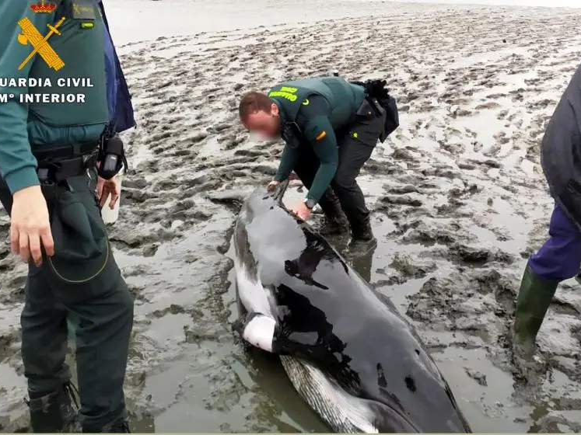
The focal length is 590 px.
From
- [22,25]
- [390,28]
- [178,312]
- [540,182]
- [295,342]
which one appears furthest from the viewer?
[390,28]

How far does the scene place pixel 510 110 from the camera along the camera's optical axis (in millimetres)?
9799

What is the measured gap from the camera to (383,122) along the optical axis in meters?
5.84

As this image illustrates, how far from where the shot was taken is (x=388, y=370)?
3.33m

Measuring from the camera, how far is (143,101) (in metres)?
10.3

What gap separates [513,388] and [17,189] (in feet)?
10.5

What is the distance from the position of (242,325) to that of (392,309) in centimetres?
104

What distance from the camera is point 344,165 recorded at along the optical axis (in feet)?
18.8

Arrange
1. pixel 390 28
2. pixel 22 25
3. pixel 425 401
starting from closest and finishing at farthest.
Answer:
pixel 22 25, pixel 425 401, pixel 390 28

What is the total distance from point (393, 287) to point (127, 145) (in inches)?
186

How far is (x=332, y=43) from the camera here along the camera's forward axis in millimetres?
16561

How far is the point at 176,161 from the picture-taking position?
7640 mm

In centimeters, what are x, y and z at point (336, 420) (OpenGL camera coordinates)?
(27, -118, -343)

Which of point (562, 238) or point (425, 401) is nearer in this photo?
point (425, 401)

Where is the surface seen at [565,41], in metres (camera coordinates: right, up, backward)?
(7.78, 4.98, -16.82)

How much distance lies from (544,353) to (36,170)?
3.50 metres

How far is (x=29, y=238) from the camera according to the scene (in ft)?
8.13

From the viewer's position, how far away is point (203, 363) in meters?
4.11

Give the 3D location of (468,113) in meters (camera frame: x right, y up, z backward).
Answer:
(2.87, 1.68, -9.59)

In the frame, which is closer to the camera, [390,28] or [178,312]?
[178,312]

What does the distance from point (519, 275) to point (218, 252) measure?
273 centimetres

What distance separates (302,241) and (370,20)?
19403 mm

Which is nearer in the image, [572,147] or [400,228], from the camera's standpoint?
[572,147]
